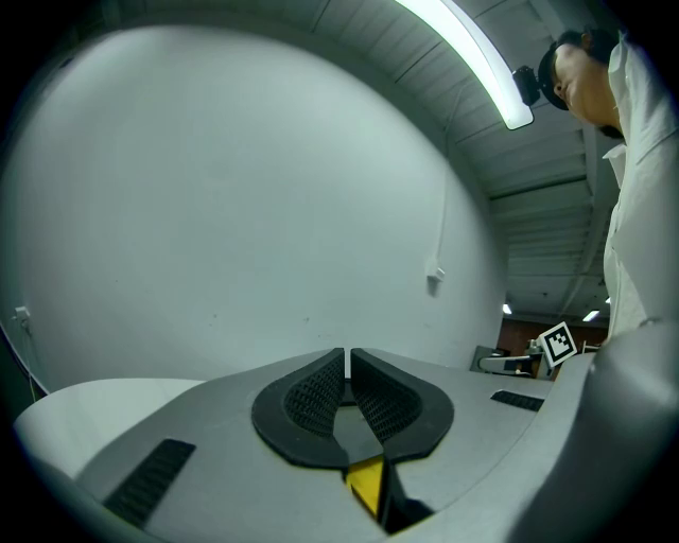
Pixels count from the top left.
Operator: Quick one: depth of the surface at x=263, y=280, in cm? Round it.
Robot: Depth: 41 cm.
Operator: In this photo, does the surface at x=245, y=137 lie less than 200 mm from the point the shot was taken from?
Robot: nope
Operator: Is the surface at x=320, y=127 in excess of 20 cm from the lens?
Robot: yep
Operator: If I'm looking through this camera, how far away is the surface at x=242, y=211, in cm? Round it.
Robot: It's 38 cm away.
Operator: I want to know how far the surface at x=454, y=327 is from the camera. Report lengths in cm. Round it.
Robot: Depth: 87 cm.
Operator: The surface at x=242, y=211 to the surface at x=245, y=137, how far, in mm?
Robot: 257 mm
